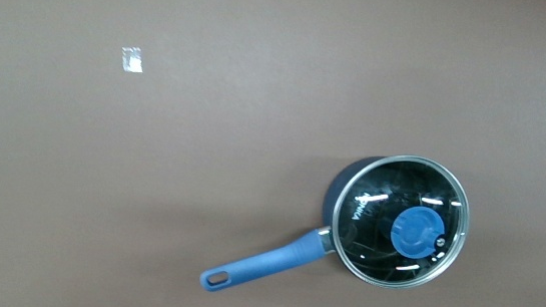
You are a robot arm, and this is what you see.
- If the image were rotated 180 degrees, which side would the blue knob be on, left or right?
= left
- Would a positive result for the width of the blue knob minus the width of the lid indicate a calculation mistake?
= yes
- Which side of the photo is the lid on, right or left?
= right
- At the same range, which of the blue knob or the lid would return more points to a depth camera?
= the lid
- Turned upside down by a half turn, would the image show the lid in its left half?
= yes
- If the arm reached for the image centre instead of the blue knob, which way would it need to shift to reach the blue knob, right or left?
= right
